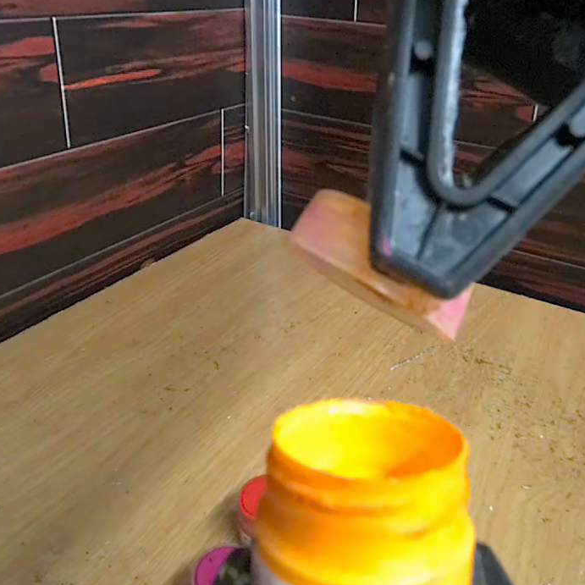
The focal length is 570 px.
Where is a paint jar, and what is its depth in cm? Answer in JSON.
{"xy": [365, 532], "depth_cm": 7.0}
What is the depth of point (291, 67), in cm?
73.5
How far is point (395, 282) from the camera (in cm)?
8.9
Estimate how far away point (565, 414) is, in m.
0.471
